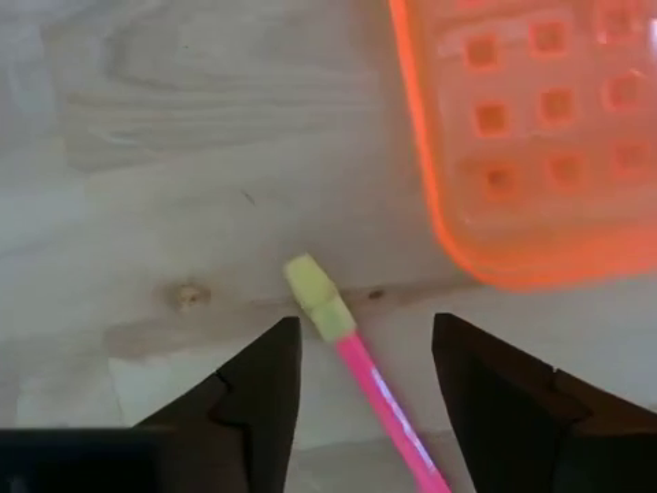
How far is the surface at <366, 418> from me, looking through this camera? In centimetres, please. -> ~14.2 cm.
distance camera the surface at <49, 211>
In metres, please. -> ~0.141 m.
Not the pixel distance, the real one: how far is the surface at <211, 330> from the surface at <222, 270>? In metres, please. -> ~0.020 m.
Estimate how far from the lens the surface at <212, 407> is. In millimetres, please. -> ~62 mm.
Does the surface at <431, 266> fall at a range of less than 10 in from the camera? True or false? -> True.
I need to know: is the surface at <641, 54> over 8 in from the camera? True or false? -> False.
